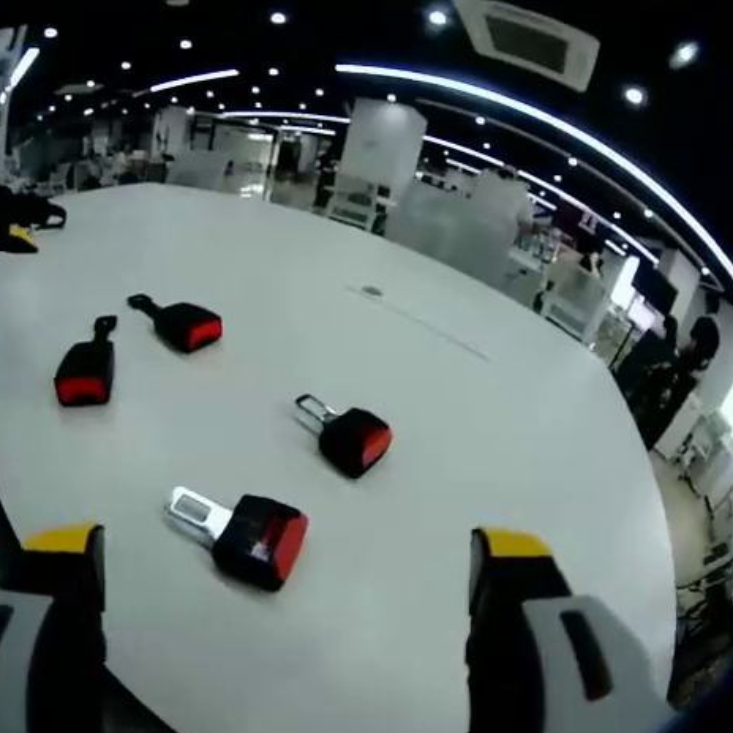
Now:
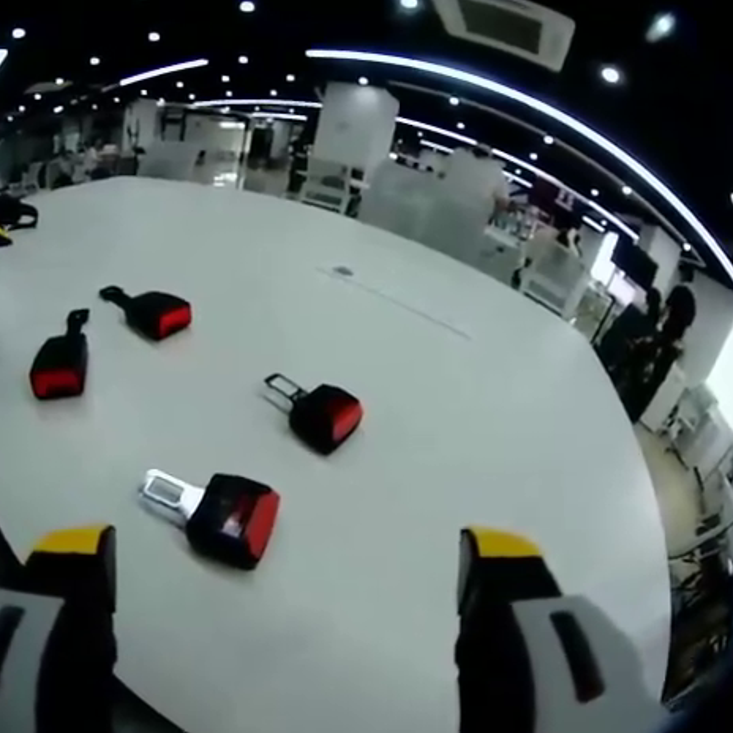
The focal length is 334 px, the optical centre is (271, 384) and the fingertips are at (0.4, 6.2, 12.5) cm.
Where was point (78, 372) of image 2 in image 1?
[104, 380]
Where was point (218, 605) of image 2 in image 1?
[239, 626]
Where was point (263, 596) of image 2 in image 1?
[285, 618]
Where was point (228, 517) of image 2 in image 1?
[257, 540]
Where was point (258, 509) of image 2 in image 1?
[286, 533]
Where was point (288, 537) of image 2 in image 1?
[315, 562]
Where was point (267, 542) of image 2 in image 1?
[293, 565]
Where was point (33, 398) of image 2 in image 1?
[57, 404]
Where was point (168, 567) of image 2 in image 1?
[190, 586]
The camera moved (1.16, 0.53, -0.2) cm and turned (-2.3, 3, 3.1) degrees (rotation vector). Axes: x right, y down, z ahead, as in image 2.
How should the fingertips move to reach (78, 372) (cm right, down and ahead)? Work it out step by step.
Match in image 1: (104, 380)
Lens distortion: too large to triangulate
Depth ~ 24.9 cm
Right of the camera ~ -16.4 cm
Down from the camera ~ -1.1 cm
Offset = (right, down, depth) - fingertips = (-16.4, -1.1, 24.9) - (0.4, 6.2, 12.5) = (-16.8, -7.3, 12.4) cm
Would the fingertips close on that exact spot? no
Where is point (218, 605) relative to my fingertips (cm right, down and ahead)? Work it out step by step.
Match in image 1: (239, 626)
Lens distortion: too large to triangulate
Depth ~ 15.6 cm
Right of the camera ~ -3.0 cm
Down from the camera ~ 12.5 cm
Offset = (right, down, depth) - fingertips = (-3.0, 12.5, 15.6) - (0.4, 6.2, 12.5) = (-3.4, 6.3, 3.1) cm
Would the fingertips close on that exact spot? no
